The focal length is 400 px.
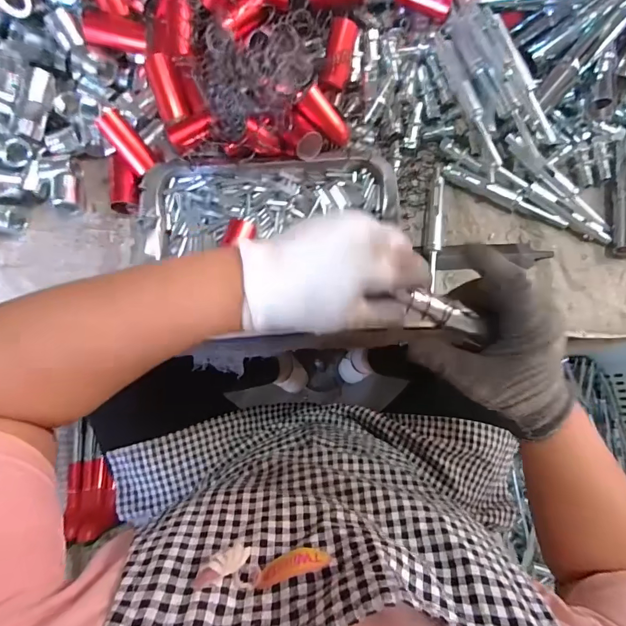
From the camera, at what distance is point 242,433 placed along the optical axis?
1.868 feet

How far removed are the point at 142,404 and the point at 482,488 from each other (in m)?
0.520

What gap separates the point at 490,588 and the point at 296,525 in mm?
124

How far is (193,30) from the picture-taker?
17.72 inches

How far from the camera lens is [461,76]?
428mm

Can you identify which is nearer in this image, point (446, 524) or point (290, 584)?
point (290, 584)

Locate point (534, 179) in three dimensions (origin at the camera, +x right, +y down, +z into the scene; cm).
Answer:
(24.6, -14.7, 42.9)

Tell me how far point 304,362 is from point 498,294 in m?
0.767

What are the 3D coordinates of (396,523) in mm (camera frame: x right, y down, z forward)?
(61, 151, 274)

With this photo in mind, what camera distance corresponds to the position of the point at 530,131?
16.66 inches

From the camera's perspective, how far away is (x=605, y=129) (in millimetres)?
433

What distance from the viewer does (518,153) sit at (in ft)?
1.397

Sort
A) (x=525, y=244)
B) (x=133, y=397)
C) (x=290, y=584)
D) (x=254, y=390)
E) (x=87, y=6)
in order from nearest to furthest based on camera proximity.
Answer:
(x=290, y=584)
(x=525, y=244)
(x=87, y=6)
(x=133, y=397)
(x=254, y=390)

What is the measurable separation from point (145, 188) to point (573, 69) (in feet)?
1.518

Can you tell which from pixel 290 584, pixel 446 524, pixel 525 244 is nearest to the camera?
pixel 290 584

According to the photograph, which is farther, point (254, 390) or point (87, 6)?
point (254, 390)

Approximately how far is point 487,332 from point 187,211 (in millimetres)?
335

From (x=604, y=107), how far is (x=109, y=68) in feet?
1.774

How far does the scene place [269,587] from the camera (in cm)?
21.3

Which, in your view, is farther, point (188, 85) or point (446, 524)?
point (188, 85)

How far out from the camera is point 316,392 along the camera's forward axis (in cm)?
100.3

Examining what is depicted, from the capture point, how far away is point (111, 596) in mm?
200

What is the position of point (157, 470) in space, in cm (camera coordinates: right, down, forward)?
(-20.0, 20.7, 53.0)
